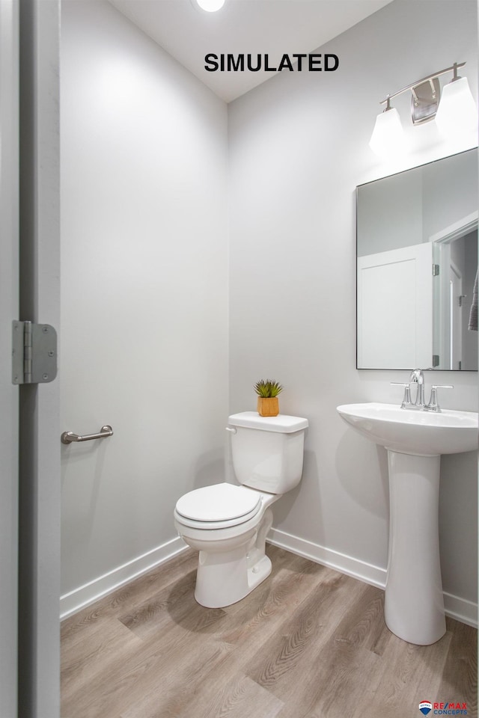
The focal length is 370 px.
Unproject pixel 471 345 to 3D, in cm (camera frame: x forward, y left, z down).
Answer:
(152, -96, -5)

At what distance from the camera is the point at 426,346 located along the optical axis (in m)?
1.67

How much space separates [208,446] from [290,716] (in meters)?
1.35

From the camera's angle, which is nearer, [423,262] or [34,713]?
[34,713]

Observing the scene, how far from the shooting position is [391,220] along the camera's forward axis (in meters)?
1.76

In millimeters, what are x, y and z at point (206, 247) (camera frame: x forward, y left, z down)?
(2307, 209, -698)

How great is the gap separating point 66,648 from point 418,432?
1560mm

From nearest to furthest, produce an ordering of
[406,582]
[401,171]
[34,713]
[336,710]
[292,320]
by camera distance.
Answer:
[34,713] < [336,710] < [406,582] < [401,171] < [292,320]

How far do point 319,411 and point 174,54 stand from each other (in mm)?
2152

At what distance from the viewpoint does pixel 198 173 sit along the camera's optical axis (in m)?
2.24

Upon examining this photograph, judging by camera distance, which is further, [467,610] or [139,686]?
[467,610]

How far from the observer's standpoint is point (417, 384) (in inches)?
65.4

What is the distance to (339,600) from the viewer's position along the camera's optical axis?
66.7 inches

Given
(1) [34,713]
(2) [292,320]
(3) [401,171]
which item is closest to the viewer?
(1) [34,713]

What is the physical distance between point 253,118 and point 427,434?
213 cm

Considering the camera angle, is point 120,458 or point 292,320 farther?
point 292,320

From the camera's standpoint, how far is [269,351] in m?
2.25

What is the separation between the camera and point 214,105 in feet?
7.73

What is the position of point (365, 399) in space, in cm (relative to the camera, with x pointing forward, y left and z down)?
(185, -64, 20)

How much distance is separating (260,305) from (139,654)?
178cm

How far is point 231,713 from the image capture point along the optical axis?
1.15 meters

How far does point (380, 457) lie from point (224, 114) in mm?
2339

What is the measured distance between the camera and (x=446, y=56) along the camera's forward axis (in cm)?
159
